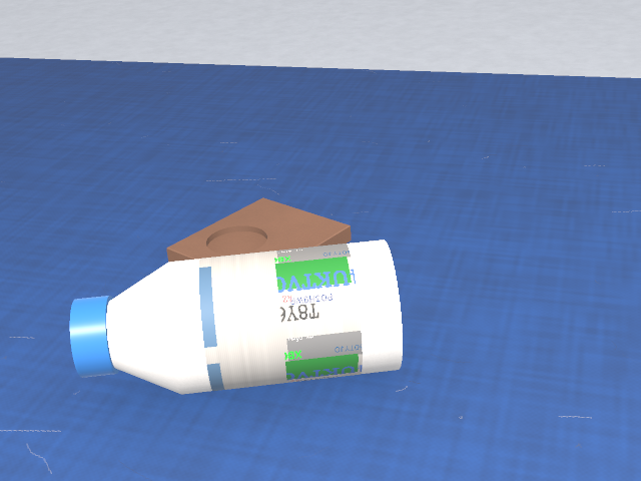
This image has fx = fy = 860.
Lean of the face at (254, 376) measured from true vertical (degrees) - 24°
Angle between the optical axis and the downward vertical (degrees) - 62°
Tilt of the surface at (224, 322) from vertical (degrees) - 32°
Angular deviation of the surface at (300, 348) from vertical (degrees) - 4°
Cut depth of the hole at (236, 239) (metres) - 0.003 meters
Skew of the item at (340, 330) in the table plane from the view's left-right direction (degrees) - 6°
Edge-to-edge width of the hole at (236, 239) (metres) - 0.031 meters
